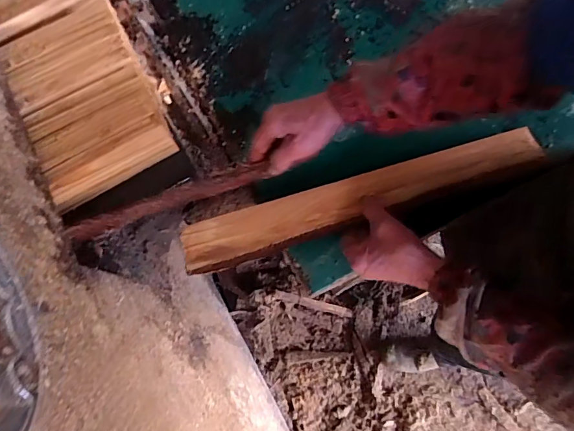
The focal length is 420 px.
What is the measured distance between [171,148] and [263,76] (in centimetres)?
17.7

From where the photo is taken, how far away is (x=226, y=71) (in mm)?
628

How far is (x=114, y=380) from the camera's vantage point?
0.388 m

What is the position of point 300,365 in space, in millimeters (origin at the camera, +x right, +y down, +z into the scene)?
(41, 449, 1255)

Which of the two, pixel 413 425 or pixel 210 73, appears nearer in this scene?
pixel 210 73

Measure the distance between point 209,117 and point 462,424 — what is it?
1.118m

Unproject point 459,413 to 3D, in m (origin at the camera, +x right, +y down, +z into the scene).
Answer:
(0.493, 0.566, 1.202)

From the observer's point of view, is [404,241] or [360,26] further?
[360,26]

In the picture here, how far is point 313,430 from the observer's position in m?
1.169

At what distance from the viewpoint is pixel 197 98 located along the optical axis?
24.58 inches

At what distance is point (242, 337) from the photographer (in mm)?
1253

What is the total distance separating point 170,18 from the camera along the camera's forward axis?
0.669m

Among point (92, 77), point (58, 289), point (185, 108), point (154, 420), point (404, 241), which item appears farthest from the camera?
point (185, 108)

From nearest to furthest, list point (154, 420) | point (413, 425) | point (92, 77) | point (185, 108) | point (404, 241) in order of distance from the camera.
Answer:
point (154, 420) → point (404, 241) → point (92, 77) → point (185, 108) → point (413, 425)

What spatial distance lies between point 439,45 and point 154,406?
0.469m

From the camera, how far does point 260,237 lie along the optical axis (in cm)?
53.8

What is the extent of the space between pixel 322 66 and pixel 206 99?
0.178 metres

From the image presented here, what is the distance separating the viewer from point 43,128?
510mm

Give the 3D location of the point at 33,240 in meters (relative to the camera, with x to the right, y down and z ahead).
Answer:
(-0.228, 0.022, 0.378)

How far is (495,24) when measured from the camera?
1.310ft

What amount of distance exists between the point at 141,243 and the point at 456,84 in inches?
18.09

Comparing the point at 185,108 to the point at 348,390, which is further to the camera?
the point at 348,390

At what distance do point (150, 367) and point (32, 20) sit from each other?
47.6 cm
